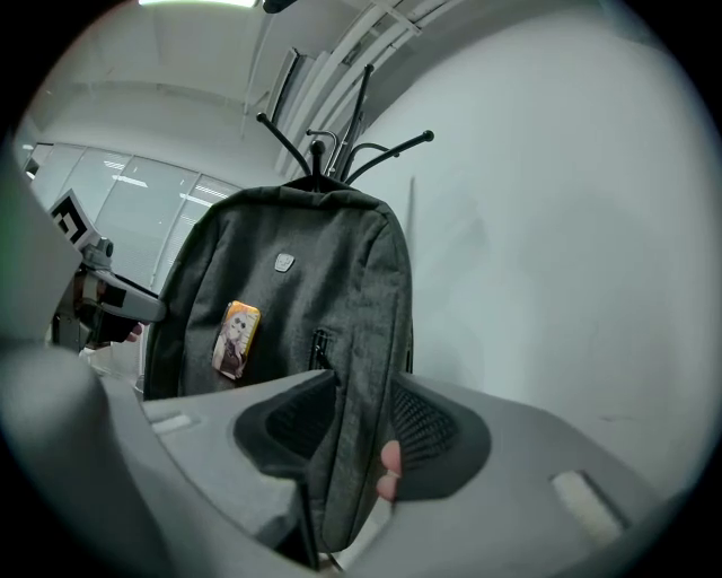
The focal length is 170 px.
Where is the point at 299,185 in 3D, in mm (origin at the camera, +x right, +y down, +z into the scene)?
(-98, -159, 232)

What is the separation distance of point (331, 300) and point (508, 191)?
39.7cm

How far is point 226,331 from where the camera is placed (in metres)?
0.129

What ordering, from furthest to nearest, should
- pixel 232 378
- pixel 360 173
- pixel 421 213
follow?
pixel 421 213
pixel 360 173
pixel 232 378

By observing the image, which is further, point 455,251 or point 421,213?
point 421,213

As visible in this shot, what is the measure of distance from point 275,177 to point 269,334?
256.5cm

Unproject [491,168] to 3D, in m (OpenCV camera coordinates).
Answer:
(0.297, -0.276, 0.290)

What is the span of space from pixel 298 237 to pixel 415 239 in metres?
0.339

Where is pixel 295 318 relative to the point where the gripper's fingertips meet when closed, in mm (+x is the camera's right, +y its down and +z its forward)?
(-54, -25, 39)

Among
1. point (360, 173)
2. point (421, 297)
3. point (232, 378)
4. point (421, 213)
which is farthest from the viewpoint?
point (421, 213)

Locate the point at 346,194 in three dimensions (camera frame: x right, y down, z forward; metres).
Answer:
(-0.018, -0.105, 0.176)

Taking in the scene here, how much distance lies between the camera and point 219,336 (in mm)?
127

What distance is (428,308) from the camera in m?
0.351

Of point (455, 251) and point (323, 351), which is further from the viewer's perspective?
point (455, 251)

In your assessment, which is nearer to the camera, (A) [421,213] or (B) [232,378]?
(B) [232,378]

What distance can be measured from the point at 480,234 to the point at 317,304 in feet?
1.100

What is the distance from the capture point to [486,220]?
287 mm

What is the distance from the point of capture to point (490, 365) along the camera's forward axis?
0.723 ft

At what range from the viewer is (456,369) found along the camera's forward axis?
263mm

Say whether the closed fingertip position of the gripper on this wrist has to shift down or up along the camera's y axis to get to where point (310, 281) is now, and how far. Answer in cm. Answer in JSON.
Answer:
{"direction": "up", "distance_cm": 5.9}

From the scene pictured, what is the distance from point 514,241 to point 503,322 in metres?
0.144

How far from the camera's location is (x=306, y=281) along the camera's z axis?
0.522 ft

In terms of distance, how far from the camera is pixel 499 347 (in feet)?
0.717

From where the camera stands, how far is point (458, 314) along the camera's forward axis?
11.53 inches

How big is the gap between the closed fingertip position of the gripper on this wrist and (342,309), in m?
0.055

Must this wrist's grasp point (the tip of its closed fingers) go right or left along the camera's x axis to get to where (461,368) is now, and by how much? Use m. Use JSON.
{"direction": "right", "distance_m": 0.179}

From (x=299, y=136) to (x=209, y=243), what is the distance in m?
2.020
